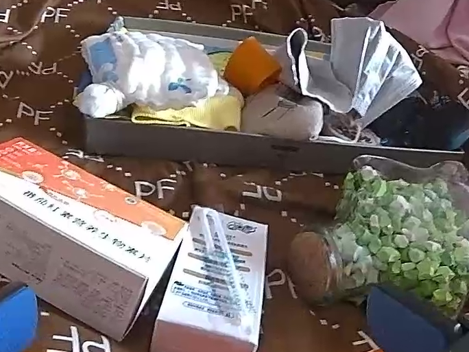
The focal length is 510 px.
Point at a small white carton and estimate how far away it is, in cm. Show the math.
Pixel: (212, 295)
Endpoints: (169, 282), (262, 310)
Size in pixels = √((262 − 169)² + (310 − 282)²) = 97 px
True size ≈ 5.3 cm
Distance = focal length × true size ÷ size in pixels = 510 × 5.3 ÷ 97 = 27.9 cm
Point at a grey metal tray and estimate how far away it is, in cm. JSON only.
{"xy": [196, 148], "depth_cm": 43.1}
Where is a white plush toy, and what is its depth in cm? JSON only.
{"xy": [155, 72], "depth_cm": 41.2}
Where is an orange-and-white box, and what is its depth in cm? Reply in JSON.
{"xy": [58, 235], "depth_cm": 25.2}
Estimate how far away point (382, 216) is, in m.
0.341
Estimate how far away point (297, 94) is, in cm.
45.8
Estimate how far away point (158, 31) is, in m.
0.631
